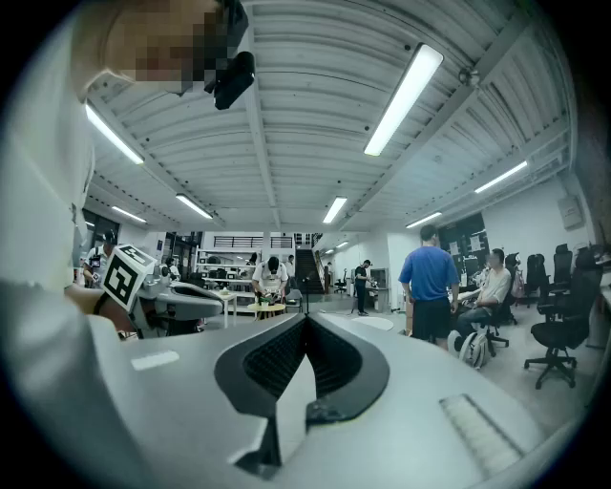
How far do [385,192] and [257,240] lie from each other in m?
4.137

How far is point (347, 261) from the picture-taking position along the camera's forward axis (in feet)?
17.248

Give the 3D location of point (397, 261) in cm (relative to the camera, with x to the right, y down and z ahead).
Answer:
(275.4, 58.9, 390.1)

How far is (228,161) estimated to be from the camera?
2014 millimetres

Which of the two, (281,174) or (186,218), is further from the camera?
(186,218)

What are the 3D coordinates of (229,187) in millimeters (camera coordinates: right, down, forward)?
(-1608, -1135, 2720)

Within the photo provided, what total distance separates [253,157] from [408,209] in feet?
13.035

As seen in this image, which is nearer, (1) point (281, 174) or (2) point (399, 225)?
(1) point (281, 174)

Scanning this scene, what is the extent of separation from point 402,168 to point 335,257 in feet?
12.918

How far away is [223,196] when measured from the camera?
3035 mm

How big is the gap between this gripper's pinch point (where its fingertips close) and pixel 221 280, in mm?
4623

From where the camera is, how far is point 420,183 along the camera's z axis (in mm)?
2354

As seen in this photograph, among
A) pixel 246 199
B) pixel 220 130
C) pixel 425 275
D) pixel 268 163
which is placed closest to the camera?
pixel 425 275

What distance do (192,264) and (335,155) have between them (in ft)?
18.993

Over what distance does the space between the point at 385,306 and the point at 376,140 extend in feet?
13.663

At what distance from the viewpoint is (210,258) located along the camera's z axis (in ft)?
13.359

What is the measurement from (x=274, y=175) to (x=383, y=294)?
4.187 metres

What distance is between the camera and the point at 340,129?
149.7cm

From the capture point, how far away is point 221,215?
415.0 centimetres

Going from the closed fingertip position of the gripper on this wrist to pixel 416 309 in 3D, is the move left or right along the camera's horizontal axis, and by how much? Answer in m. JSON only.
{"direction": "right", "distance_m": 1.161}

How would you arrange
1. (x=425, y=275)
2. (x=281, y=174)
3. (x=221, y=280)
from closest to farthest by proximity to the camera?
(x=425, y=275)
(x=281, y=174)
(x=221, y=280)

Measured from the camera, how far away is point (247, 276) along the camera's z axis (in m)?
3.987

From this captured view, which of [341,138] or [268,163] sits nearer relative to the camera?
[341,138]

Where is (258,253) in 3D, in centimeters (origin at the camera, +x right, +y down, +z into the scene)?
(-142.1, 35.3, 414.2)

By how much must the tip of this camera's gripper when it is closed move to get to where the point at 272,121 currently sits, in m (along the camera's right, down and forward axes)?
(-0.392, -1.477, 1.291)

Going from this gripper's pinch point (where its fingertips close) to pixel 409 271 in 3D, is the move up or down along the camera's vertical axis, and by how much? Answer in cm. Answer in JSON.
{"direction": "down", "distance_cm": 25.9}

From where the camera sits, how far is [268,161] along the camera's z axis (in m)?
2.019
